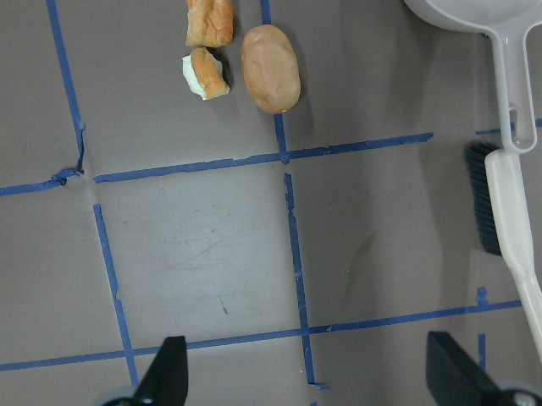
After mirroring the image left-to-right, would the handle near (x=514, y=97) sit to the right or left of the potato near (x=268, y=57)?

Left.

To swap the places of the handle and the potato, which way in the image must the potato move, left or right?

Right.

